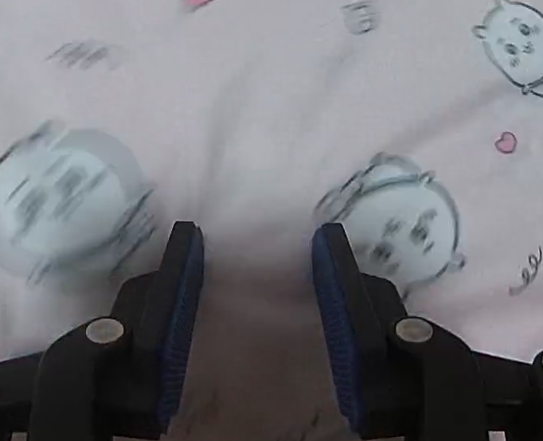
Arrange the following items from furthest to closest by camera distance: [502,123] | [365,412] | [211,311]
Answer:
[502,123] > [211,311] > [365,412]

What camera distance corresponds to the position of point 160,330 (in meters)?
0.087

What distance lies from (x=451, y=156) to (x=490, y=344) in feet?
0.201

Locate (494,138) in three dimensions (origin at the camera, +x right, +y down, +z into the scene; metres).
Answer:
(0.075, -0.024, 0.152)

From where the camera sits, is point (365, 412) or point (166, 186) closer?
point (365, 412)

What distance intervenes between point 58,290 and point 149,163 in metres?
0.041

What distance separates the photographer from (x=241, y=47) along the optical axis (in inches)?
5.38

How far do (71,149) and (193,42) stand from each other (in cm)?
4.7

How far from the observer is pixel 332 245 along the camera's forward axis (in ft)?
0.372

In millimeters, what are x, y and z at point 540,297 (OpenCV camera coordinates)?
(89, 30, 148)

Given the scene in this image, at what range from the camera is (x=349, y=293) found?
0.322 feet

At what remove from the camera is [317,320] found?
0.426 ft

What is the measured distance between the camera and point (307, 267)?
131mm

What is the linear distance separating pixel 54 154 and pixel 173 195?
34mm

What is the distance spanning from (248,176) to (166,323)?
2.14 inches

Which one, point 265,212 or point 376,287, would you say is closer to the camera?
point 376,287

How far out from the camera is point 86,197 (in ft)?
0.395

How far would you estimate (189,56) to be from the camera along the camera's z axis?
133mm

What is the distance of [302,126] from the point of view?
0.136m

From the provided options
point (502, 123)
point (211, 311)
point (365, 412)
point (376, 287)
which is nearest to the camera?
point (365, 412)

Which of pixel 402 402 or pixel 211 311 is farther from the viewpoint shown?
pixel 211 311

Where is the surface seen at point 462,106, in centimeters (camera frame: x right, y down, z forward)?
(6.3, -3.5, 15.0)

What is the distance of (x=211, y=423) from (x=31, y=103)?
98 mm
